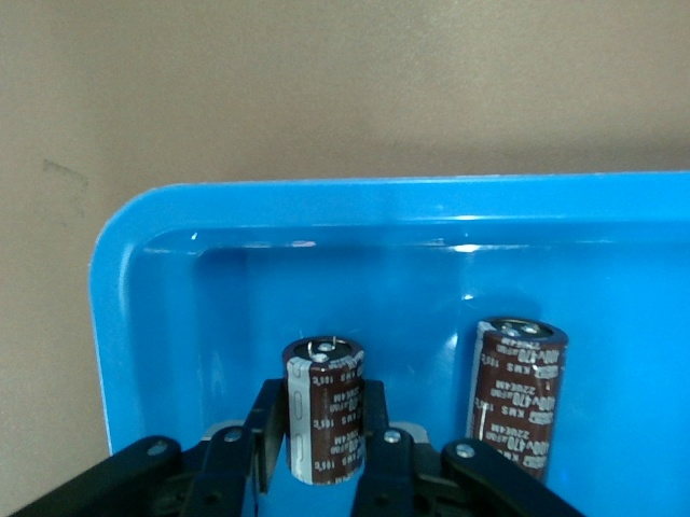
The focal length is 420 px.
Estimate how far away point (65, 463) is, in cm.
19.2
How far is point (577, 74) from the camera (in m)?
0.147
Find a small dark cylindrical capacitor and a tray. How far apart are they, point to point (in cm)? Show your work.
Small dark cylindrical capacitor: pixel (325, 366), depth ≈ 14.1 cm
Tray: pixel (211, 275), depth ≈ 16.6 cm
Difference in the image plane ≈ 5.5 cm
Depth difference = 16.6 - 14.1 = 2.5 cm
Total distance = √(difference in the image plane² + depth difference²) = √(5.5² + 2.5²) = 6.0 cm
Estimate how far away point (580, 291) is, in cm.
15.7
